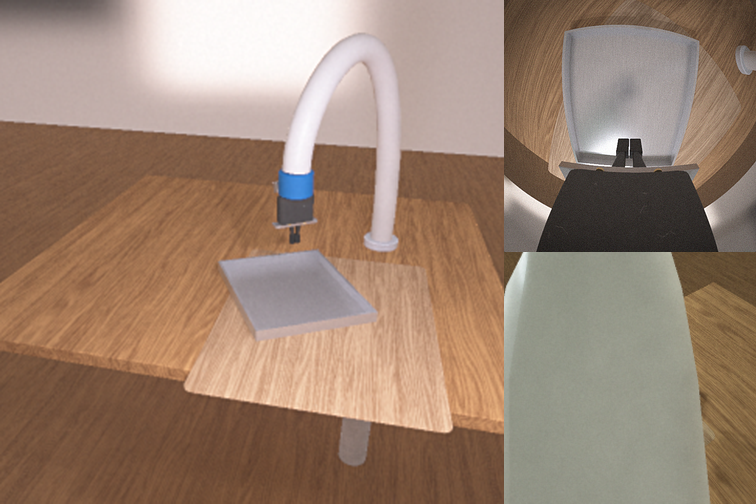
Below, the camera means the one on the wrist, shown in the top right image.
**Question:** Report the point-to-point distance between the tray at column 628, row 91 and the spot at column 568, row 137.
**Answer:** 18.8 centimeters

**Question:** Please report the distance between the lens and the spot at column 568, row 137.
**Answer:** 25.4 centimeters

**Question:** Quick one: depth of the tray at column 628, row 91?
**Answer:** 20.9 centimeters

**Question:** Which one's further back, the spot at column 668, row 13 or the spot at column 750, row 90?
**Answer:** the spot at column 750, row 90

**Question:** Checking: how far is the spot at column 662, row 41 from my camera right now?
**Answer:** 16.4 centimeters

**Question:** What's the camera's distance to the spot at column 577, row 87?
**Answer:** 20.0 centimeters

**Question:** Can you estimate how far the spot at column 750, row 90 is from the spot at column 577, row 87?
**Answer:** 51.7 centimeters

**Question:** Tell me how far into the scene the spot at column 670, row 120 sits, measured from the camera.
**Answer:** 23.7 centimeters

